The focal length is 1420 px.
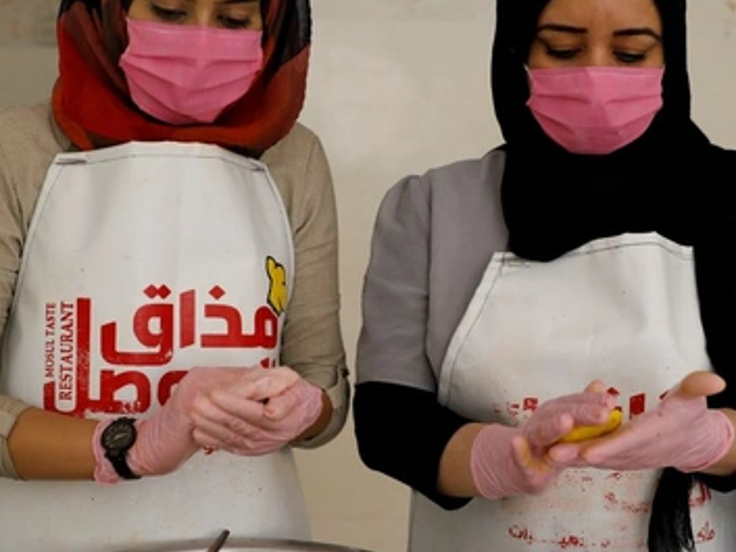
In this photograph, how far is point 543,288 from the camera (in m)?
1.84

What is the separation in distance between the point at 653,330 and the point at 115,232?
69 centimetres

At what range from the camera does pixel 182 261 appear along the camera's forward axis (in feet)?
6.00

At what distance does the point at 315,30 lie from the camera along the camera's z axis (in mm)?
4221

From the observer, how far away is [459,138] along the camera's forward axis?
4.29 metres

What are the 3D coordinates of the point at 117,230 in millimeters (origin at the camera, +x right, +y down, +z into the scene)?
(-316, -57, 1799)

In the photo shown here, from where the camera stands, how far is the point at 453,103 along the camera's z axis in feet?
14.0

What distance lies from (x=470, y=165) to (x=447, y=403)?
0.33 meters

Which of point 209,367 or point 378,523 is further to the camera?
point 378,523

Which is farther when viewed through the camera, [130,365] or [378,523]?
[378,523]

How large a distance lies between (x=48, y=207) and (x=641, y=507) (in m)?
0.85

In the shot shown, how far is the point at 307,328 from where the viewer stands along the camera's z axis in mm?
1910

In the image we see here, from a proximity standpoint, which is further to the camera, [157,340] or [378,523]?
[378,523]

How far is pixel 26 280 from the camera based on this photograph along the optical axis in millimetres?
1804

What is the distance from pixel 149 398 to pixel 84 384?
8cm

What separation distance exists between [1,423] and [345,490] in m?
2.77

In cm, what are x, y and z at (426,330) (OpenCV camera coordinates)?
(8, 7, 187)

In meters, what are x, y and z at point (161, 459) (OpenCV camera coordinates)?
(-0.23, 0.21, 1.60)

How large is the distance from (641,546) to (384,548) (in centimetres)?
264

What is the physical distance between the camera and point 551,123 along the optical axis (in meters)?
1.82

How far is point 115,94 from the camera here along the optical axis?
1.82 meters
